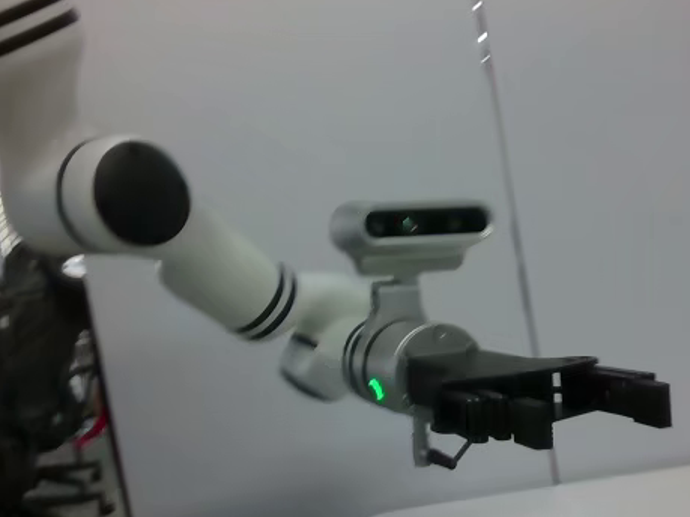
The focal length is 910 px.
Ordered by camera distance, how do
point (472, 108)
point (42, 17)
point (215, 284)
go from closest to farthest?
point (42, 17) → point (215, 284) → point (472, 108)

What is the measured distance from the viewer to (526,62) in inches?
33.01

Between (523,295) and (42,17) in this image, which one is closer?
(42,17)

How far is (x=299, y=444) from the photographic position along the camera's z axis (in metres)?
0.868

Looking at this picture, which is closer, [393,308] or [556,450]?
[393,308]

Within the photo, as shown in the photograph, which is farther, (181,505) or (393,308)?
(181,505)

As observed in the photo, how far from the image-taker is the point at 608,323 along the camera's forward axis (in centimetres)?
85.2

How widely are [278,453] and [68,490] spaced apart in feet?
7.916

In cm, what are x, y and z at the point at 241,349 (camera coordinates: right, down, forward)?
(-9.7, 8.6, 86.2)

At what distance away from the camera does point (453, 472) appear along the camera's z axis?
2.838 ft

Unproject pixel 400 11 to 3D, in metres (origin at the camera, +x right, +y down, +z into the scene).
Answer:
(0.051, -0.225, 0.837)

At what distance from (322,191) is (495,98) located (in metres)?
0.182

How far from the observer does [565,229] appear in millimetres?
847

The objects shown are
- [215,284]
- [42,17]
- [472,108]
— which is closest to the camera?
[42,17]

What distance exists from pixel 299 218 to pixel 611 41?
0.330 metres

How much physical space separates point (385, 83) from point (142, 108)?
0.223 metres

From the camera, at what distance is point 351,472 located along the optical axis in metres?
0.868

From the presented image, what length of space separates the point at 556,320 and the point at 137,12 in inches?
18.75

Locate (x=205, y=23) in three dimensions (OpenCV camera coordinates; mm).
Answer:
(-125, -212, 841)

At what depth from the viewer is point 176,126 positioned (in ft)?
2.788

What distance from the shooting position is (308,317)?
59.8cm

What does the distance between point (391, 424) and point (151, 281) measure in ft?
0.861

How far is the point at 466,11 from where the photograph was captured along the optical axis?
83.6cm
